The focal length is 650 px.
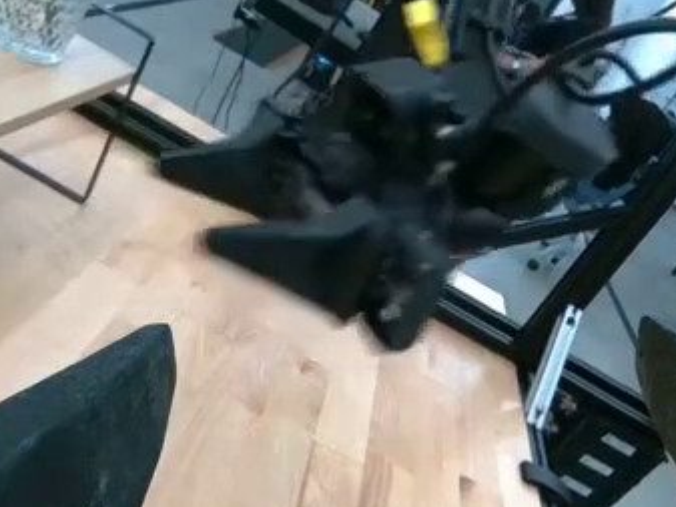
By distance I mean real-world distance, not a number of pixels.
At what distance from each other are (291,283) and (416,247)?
0.06 meters

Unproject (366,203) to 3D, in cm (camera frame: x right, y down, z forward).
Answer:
(1.4, -2.5, 31.7)

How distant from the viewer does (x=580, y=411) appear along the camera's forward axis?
2.678 ft

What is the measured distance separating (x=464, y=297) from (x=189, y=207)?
0.38 m

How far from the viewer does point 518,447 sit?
66.7 cm

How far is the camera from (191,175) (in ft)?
1.14

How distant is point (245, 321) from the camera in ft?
1.99

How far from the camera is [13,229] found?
0.55 m

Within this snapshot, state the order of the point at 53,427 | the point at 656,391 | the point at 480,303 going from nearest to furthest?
the point at 53,427 < the point at 656,391 < the point at 480,303

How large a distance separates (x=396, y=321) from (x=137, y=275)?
35.6cm

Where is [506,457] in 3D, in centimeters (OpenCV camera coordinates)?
(16.5, 20.0, 64.3)

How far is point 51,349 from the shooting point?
46.6 cm

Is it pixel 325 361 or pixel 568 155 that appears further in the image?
pixel 325 361

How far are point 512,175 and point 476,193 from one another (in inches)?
1.02

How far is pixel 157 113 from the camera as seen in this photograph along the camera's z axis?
2.822 feet

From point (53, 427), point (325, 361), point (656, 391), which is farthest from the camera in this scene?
point (325, 361)

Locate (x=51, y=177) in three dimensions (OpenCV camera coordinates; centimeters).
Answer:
(-28.0, -7.5, 63.1)

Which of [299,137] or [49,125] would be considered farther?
[49,125]

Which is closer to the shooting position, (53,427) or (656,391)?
(53,427)

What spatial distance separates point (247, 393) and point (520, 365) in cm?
41.4

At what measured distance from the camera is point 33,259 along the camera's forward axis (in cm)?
52.9

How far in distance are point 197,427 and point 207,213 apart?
0.31 meters

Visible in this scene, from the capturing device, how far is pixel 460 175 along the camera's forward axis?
355 mm
